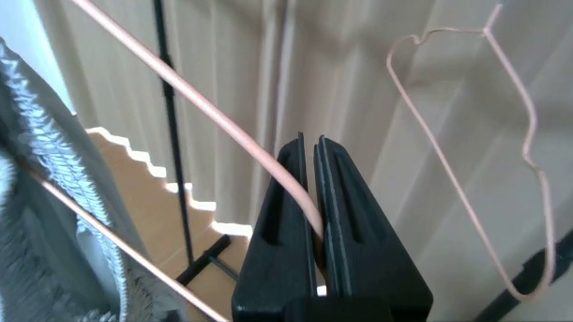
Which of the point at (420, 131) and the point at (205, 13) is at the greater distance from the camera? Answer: point at (205, 13)
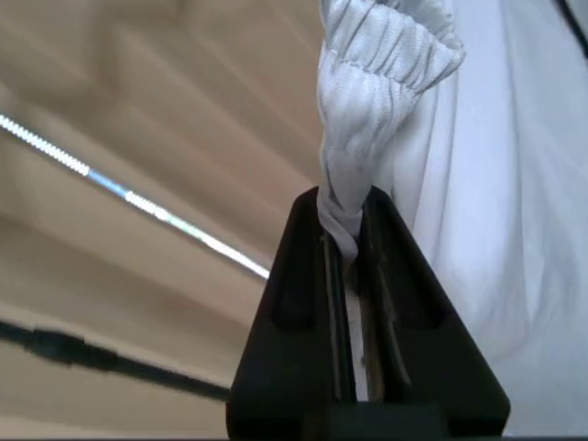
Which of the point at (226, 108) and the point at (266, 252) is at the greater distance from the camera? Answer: point at (266, 252)
